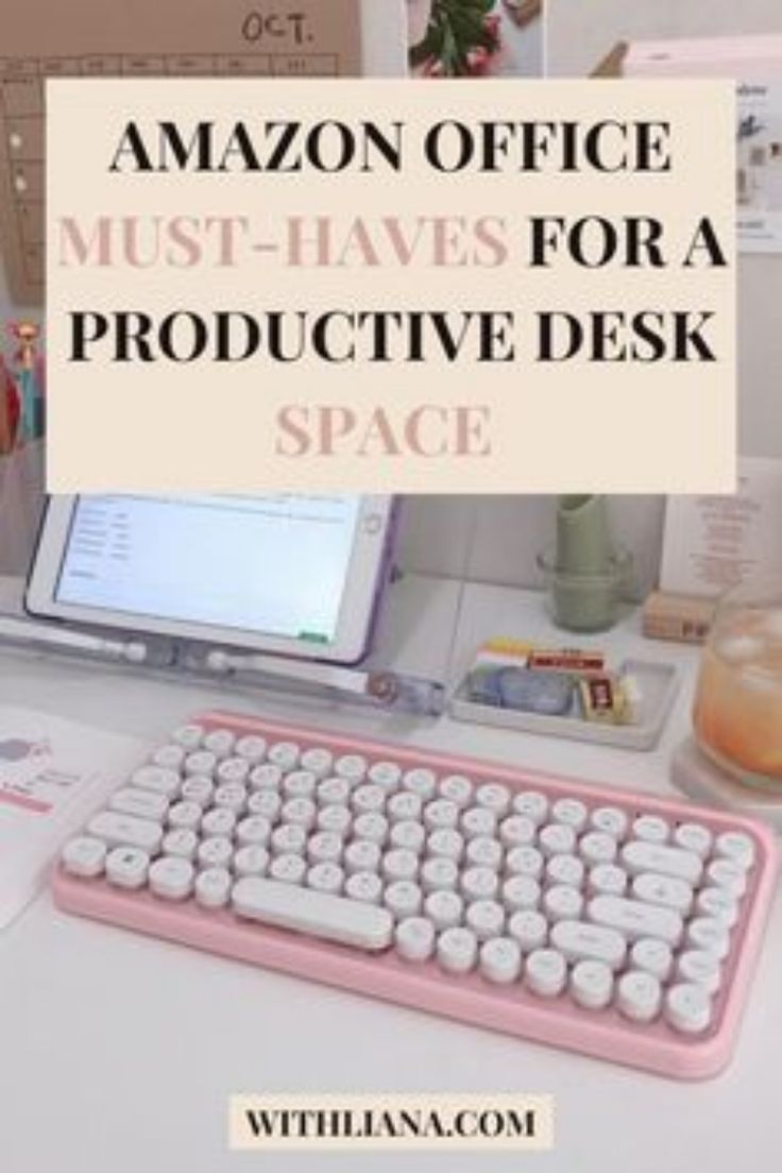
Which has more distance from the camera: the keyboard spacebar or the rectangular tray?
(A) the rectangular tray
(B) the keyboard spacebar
(A) the rectangular tray
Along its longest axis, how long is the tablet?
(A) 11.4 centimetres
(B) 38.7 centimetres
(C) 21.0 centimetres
(C) 21.0 centimetres
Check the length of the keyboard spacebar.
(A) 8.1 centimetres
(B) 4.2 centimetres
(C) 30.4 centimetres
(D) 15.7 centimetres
(A) 8.1 centimetres
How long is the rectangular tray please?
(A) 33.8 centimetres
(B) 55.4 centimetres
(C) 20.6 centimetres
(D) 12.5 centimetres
(D) 12.5 centimetres
